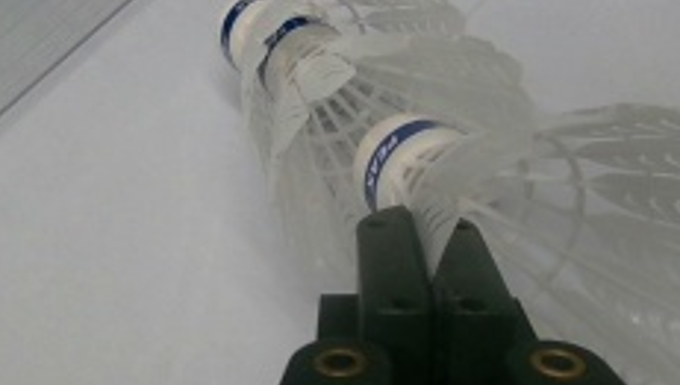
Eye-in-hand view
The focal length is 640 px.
Estimate the true distance between the point at (678, 51) and the point at (78, 145). Tell me briefly.
Answer:
About 7.5 in apart.
Camera-to-point at (675, 7) range? Tell me briefly.
Answer:
Estimated at 7.1 in.
The point at (331, 371) is how far from the camera? Tell me briefly.
Answer:
The depth is 2.8 in.
Check if the point at (678, 51) is closer to camera than the point at (398, 274). Reply YES or NO.
Answer:
NO.
